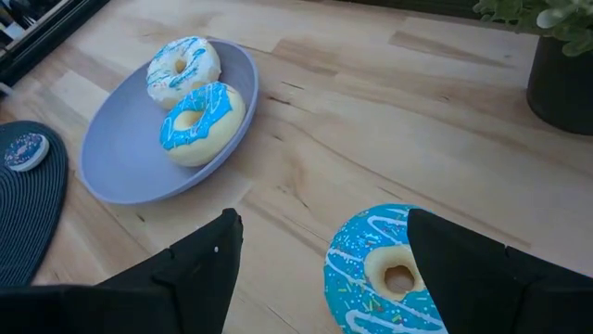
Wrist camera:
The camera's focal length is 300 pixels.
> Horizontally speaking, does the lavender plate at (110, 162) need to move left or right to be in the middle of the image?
Right
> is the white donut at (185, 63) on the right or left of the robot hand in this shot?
Left
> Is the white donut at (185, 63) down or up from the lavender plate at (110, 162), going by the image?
Up
